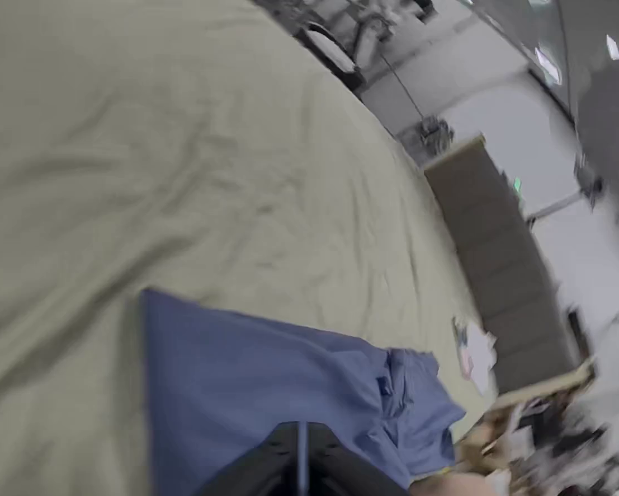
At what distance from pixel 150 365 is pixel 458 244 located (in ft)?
4.629

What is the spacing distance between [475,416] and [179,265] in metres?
0.821

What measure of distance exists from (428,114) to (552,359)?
258.8 cm

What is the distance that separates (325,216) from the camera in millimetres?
437

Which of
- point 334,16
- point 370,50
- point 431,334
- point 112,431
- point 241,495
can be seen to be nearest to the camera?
point 241,495

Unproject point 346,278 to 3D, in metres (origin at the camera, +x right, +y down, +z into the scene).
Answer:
(0.048, 0.039, 0.405)

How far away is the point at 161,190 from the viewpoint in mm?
231

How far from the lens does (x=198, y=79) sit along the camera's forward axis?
349mm

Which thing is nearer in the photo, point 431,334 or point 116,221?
point 116,221

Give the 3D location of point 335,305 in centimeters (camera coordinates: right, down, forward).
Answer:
(3.0, 6.5, 35.4)

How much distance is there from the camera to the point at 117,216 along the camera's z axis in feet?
0.624

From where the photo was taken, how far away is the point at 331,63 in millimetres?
2389

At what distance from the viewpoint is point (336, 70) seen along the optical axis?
2440mm

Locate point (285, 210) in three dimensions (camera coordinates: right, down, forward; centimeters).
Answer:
(-2.7, -4.3, 36.0)

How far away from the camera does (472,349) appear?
0.857 m

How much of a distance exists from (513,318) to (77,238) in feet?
4.476

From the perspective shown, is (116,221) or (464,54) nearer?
(116,221)

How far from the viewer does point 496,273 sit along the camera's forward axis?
1.193m

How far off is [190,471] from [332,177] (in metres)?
0.475

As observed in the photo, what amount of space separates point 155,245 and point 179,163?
0.092 m

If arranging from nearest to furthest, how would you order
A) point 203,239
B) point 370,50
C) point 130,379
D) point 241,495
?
point 241,495 < point 130,379 < point 203,239 < point 370,50

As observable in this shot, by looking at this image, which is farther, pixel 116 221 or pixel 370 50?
pixel 370 50

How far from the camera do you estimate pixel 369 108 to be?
3413 millimetres
